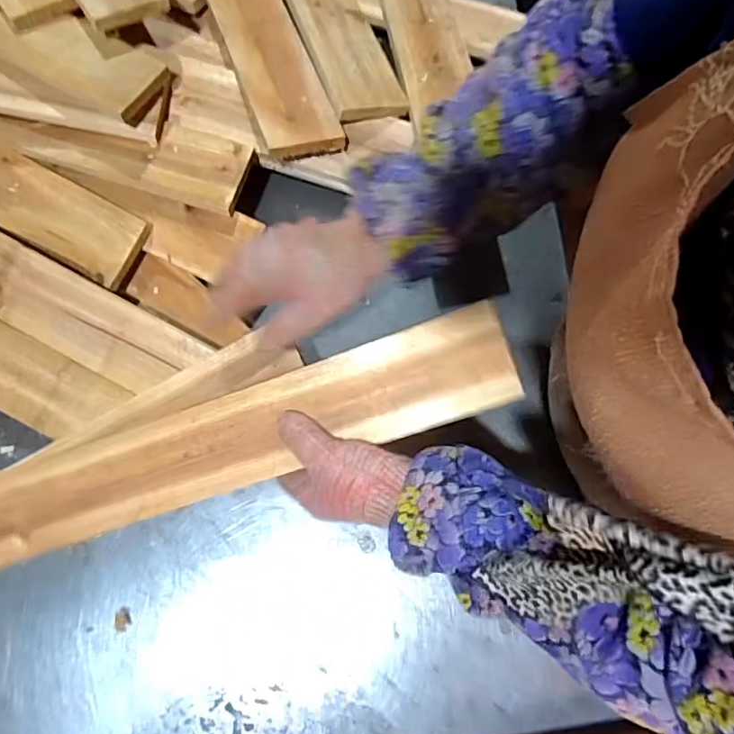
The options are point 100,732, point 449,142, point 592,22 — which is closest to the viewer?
point 592,22

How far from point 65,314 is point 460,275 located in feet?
1.355

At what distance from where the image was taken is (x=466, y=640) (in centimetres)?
52.4

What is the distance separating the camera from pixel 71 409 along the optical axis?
1.709 ft

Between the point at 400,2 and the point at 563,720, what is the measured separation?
0.767 metres

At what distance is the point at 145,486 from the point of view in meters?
0.456

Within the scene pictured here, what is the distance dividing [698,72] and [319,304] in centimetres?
26.2

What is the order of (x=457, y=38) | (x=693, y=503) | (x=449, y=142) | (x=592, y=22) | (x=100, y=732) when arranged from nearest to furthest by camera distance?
(x=693, y=503)
(x=592, y=22)
(x=449, y=142)
(x=100, y=732)
(x=457, y=38)

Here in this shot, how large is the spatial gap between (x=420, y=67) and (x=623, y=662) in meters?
0.563

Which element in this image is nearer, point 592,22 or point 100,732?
point 592,22

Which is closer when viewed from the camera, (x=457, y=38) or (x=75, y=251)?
(x=75, y=251)

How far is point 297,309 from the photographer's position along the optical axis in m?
0.408

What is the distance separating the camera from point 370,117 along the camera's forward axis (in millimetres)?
556

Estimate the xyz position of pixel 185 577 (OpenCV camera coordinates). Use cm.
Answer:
(-18.2, 20.8, 52.6)

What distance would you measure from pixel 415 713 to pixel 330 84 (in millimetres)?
624

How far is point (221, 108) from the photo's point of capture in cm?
55.6

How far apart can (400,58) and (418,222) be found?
0.298m

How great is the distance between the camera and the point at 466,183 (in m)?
0.400

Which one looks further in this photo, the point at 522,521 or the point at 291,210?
the point at 291,210

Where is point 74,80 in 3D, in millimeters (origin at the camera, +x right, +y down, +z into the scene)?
(-286, -280, 494)

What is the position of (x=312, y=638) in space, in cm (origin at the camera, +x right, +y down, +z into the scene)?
(-5.4, 26.1, 52.3)

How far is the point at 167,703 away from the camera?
0.495 metres

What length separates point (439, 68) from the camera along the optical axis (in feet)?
1.898
